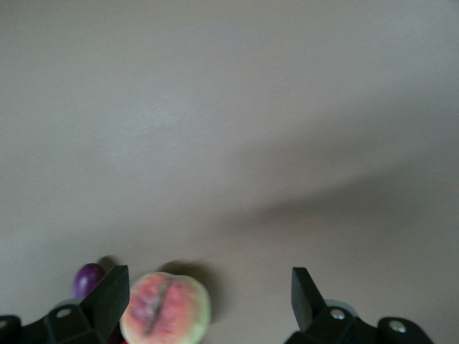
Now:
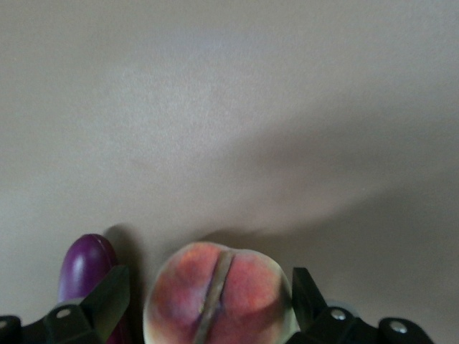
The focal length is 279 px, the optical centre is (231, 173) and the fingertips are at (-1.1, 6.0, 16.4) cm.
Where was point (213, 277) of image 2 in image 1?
[158, 295]
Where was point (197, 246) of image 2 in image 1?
[153, 276]
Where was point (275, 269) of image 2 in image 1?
[196, 292]
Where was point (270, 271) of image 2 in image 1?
[192, 294]
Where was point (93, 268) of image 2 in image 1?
[93, 283]
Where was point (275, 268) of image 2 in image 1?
[196, 291]
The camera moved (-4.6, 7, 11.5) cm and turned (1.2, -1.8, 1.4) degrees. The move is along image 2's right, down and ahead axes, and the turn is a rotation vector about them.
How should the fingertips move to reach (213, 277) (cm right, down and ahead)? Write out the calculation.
In image 1: (158, 295)
Lens distortion: small
With the camera's turn undone = (158, 295) rotated by (-1.2, 1.8, -1.4) degrees = (170, 303)
Shift in x = 170 − 213 = -43 px
Pixels from centre = 170 − 231 = -61 px
Depth = (focal length × move right − pixels from centre × move ahead) / shift = (279 × (-4.6) − (-61) × 11.5) / (-43) = (-1283.4 − (-701.5)) / (-43) = -581.9 / (-43) = 13.5 cm
Right of the camera = (x − centre x) × depth / focal length = (213 − 231) × 13.5 / 279 = -0.9 cm
Down from the camera = (y − centre y) × depth / focal length = (277 − 173) × 13.5 / 279 = 5.0 cm
From the fingertips = (right, down, depth) − fingertips = (-0.9, 5.0, 13.5) − (-1.1, 6.0, 16.4) = (0.2, -1.0, -2.9) cm
Between the fingers? maybe
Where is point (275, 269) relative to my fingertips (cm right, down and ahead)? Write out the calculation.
In image 1: (196, 292)
Lens distortion: small
With the camera's turn undone = (196, 292) rotated by (-1.2, 1.8, -1.4) degrees = (208, 299)
Shift in x = 208 − 275 = -67 px
Pixels from centre = 208 − 231 = -23 px
Depth = (focal length × move right − pixels from centre × move ahead) / shift = (279 × (-4.6) − (-23) × 11.5) / (-67) = (-1283.4 − (-264.5)) / (-67) = -1018.9 / (-67) = 15.2 cm
Right of the camera = (x − centre x) × depth / focal length = (275 − 231) × 15.2 / 279 = 2.4 cm
Down from the camera = (y − centre y) × depth / focal length = (269 − 173) × 15.2 / 279 = 5.2 cm
From the fingertips = (right, down, depth) − fingertips = (2.4, 5.2, 15.2) − (-1.1, 6.0, 16.4) = (3.5, -0.8, -1.2) cm
Between the fingers? maybe
